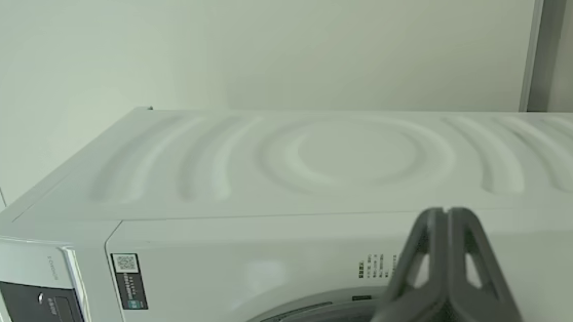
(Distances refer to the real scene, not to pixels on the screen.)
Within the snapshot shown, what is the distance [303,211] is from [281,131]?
0.27 meters

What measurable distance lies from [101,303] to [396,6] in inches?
29.15

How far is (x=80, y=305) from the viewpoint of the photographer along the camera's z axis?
544 mm

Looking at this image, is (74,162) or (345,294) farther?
(74,162)

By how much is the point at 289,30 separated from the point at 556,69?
0.58 metres

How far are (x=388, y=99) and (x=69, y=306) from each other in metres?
0.71

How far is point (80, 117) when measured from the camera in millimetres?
1099

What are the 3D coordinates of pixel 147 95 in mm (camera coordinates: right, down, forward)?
(-248, -117, 1077)

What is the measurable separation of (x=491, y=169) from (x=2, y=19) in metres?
0.87

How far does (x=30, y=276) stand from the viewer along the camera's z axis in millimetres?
541

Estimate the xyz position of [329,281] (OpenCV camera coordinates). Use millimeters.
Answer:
(40, 120, 514)

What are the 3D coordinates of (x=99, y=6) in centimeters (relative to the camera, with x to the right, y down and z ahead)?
(-30.9, -26.1, 102.8)

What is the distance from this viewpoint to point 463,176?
2.120 feet

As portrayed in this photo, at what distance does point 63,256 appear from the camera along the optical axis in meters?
0.53

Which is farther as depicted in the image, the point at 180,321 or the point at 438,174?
the point at 438,174

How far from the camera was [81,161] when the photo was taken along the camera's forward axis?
70.7cm

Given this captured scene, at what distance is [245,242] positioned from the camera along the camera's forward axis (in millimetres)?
506

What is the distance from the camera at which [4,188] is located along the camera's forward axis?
1.15m

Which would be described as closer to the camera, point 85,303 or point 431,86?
point 85,303

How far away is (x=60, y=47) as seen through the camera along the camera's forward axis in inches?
41.65

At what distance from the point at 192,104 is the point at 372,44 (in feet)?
1.19

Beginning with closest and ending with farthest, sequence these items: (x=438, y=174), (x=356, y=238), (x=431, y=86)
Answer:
(x=356, y=238) < (x=438, y=174) < (x=431, y=86)

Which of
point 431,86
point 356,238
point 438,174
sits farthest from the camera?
point 431,86
